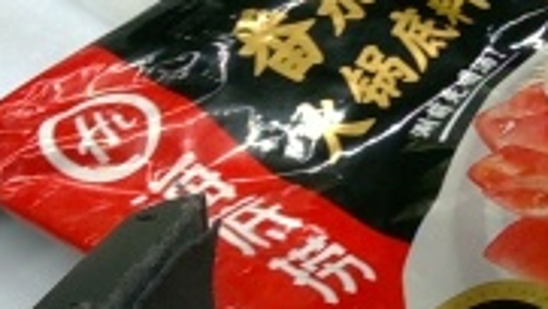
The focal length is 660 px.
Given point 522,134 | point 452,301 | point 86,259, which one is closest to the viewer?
point 86,259

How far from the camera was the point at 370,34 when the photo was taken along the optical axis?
0.597 feet

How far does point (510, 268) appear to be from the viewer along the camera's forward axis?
0.121 m

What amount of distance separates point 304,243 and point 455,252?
0.105 feet

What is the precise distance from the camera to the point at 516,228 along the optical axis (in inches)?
5.02

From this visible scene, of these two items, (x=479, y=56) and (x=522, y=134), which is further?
(x=479, y=56)

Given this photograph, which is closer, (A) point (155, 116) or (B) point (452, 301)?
(B) point (452, 301)

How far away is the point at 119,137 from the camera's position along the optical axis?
0.531 feet

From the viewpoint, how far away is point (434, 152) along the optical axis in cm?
15.8

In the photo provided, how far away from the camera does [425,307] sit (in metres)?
0.126

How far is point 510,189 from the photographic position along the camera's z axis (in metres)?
0.137

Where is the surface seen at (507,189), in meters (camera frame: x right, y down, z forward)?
(0.051, 0.007, 0.137)

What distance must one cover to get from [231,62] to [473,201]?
0.072 metres

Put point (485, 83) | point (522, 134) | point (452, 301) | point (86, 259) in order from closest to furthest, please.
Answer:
point (86, 259) → point (452, 301) → point (522, 134) → point (485, 83)

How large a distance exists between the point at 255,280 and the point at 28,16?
0.178m

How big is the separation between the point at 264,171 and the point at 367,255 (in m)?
0.035

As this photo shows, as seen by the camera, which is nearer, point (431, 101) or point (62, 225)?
point (62, 225)

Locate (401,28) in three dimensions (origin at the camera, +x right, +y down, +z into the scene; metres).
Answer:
(0.036, -0.035, 0.183)

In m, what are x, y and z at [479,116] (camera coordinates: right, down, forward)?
(0.052, -0.010, 0.162)

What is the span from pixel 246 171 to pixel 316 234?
2.7cm

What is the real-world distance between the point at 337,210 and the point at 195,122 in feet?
0.135

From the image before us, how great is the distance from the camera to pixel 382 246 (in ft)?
0.463

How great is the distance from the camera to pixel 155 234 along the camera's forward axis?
3.36 inches
